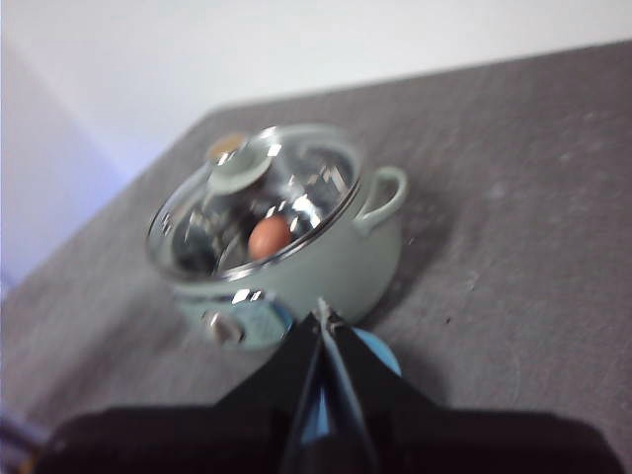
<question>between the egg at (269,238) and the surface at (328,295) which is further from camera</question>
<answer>the egg at (269,238)</answer>
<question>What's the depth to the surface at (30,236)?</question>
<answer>127.5 cm</answer>
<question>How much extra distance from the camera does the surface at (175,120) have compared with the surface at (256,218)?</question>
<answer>67.0 cm</answer>
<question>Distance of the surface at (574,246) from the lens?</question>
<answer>42.2 cm</answer>
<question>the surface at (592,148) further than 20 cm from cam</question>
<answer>yep</answer>
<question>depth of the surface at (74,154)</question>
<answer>130.5 cm</answer>
